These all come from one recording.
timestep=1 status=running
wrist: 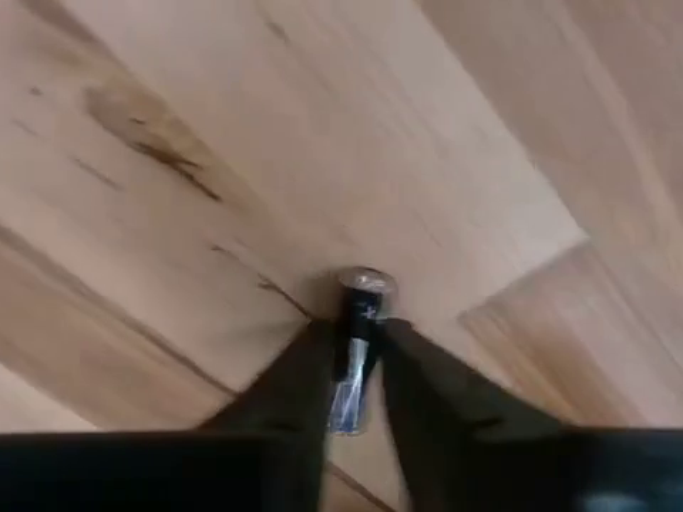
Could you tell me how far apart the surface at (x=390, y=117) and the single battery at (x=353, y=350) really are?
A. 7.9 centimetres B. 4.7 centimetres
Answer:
B
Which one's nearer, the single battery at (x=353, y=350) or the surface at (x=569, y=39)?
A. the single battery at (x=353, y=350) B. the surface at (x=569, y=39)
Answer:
B
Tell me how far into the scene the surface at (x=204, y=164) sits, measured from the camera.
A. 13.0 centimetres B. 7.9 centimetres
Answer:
B
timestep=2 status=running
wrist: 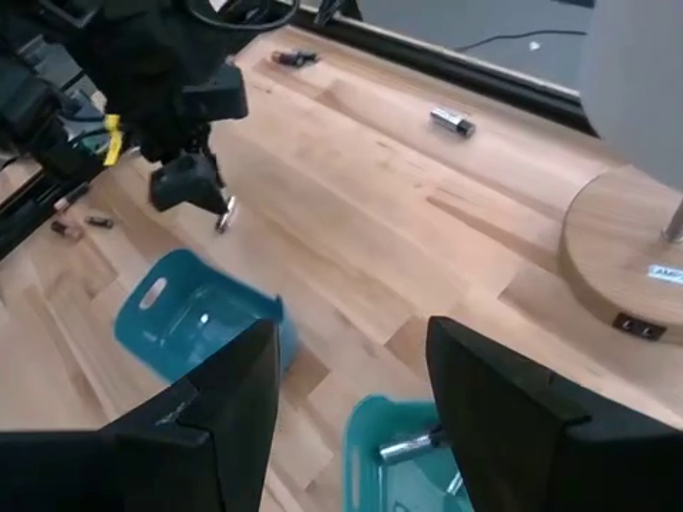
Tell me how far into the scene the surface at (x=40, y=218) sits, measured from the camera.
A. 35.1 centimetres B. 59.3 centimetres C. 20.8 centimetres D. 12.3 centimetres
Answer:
B
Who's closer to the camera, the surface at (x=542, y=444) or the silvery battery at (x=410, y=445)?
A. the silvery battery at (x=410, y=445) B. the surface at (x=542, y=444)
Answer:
B
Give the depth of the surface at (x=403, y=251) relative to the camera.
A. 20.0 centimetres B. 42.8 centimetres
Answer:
B
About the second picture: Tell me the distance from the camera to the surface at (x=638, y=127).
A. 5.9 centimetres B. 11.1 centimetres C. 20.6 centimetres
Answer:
C
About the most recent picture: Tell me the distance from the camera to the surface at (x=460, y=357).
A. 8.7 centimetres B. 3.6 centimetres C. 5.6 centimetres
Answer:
A
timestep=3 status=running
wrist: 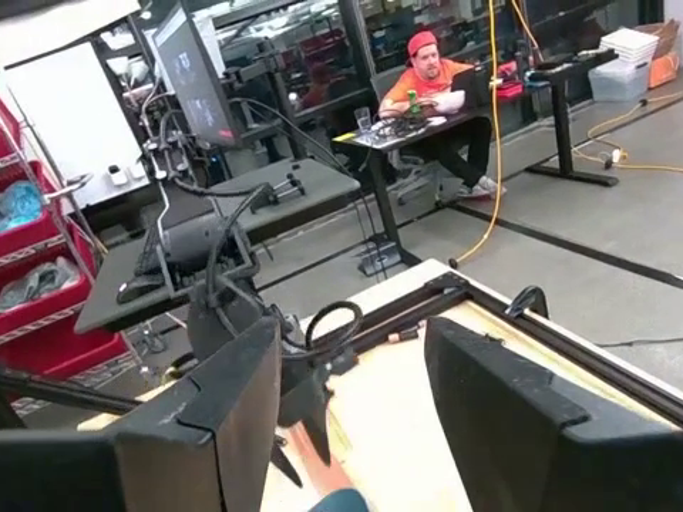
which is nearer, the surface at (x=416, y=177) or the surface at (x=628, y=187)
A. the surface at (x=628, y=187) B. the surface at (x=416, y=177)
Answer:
A
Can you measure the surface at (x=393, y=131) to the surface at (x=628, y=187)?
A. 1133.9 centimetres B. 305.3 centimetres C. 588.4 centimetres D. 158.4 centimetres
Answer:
D
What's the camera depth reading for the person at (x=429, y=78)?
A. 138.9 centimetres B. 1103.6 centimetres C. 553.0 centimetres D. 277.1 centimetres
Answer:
D
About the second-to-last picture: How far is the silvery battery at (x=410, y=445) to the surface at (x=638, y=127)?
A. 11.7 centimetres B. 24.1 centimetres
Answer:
B
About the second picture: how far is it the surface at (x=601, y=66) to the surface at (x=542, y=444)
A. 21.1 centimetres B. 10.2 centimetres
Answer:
A
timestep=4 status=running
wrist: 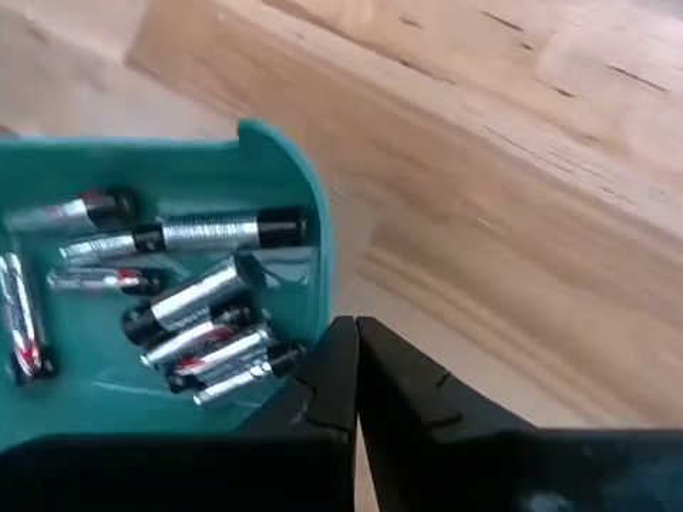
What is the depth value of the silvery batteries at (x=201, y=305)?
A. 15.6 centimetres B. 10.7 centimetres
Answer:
A
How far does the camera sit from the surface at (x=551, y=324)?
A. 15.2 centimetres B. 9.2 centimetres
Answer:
A
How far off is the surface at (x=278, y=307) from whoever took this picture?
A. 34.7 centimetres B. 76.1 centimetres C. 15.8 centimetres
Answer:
C
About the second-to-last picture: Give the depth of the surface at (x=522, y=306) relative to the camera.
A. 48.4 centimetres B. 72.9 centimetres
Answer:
B
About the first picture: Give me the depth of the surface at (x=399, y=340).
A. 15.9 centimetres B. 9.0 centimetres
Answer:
B
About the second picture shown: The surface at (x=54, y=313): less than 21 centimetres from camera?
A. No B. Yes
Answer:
A
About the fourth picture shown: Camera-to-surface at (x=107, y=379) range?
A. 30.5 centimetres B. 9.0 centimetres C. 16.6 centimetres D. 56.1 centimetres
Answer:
C
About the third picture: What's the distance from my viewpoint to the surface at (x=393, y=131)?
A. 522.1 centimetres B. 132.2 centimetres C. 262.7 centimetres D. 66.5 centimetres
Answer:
C
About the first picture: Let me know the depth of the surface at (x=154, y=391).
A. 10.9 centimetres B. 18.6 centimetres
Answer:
A
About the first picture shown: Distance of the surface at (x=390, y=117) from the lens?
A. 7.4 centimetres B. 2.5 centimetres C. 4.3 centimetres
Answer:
A
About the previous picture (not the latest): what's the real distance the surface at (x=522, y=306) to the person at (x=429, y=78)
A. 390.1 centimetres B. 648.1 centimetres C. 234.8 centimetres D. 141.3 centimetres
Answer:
C
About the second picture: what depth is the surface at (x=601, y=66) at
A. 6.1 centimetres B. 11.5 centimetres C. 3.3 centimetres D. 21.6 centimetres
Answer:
D
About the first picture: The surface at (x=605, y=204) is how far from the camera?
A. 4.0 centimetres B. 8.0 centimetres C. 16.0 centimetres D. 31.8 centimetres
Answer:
B
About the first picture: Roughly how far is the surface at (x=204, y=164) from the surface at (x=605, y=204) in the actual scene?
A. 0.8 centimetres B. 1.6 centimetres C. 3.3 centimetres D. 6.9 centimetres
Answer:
D
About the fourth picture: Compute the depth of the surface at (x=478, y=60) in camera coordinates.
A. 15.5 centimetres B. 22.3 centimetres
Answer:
A
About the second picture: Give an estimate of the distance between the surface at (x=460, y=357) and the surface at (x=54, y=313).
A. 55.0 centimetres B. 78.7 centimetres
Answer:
A
